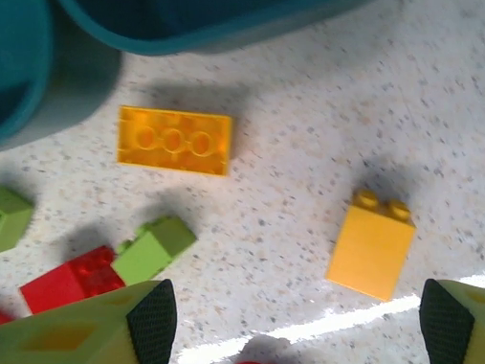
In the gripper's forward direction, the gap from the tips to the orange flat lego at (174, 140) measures 0.115 metres.
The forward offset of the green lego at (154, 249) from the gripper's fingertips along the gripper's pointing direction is 0.084 metres.
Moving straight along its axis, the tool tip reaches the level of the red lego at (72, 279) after 0.085 metres.
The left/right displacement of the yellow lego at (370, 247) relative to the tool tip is 0.034 metres to the right.
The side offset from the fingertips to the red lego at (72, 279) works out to 0.123 metres to the left.
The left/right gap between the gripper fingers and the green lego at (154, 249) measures 0.073 metres to the left.
